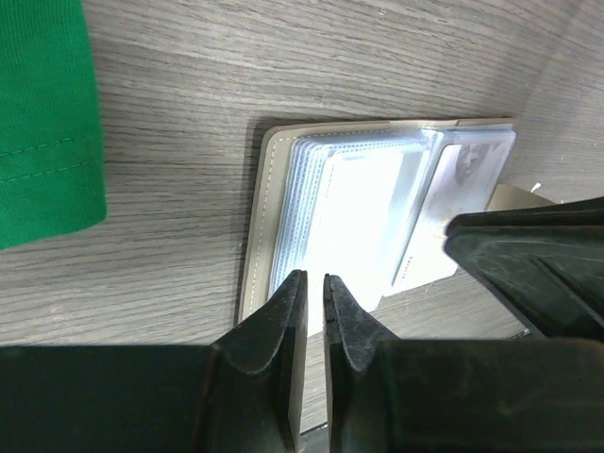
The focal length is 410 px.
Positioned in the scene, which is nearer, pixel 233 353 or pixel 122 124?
pixel 233 353

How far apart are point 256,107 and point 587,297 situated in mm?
154

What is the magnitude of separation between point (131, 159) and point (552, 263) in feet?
0.540

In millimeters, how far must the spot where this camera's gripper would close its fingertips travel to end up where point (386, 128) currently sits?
67

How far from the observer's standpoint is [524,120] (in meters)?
0.222

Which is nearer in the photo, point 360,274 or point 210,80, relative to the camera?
point 210,80

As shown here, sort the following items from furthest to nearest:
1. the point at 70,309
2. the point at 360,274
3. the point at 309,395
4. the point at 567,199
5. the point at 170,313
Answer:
1. the point at 567,199
2. the point at 309,395
3. the point at 360,274
4. the point at 170,313
5. the point at 70,309

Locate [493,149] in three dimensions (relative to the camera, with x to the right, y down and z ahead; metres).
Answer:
(0.097, -0.039, 0.201)

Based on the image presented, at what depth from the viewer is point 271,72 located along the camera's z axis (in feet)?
0.420

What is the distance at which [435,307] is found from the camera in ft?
0.959

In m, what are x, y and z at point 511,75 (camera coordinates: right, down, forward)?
(0.102, -0.074, 0.194)

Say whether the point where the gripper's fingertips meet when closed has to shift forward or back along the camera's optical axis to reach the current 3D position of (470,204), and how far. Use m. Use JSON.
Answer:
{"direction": "forward", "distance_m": 0.069}

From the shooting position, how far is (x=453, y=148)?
182 millimetres

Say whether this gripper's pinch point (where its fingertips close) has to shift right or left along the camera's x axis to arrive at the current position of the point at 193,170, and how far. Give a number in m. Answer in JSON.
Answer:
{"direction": "left", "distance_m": 0.039}

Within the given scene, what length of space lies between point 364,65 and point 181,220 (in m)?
0.084

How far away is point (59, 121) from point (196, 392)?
8.6 cm

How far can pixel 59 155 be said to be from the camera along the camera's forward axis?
3.77 inches

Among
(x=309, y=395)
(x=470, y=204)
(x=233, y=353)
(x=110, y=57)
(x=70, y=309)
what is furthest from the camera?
(x=309, y=395)

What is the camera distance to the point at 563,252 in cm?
16.1

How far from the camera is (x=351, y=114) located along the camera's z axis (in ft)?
0.507

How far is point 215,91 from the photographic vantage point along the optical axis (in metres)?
0.122

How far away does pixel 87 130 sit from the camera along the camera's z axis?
0.323 feet

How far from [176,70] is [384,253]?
0.406 feet

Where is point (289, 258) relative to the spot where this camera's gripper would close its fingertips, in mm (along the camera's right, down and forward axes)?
(-9, -6, 12)

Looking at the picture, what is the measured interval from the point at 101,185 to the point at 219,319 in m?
0.089

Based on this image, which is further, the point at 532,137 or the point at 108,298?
the point at 532,137

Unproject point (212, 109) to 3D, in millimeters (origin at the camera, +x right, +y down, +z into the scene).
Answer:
(-27, -35, 125)
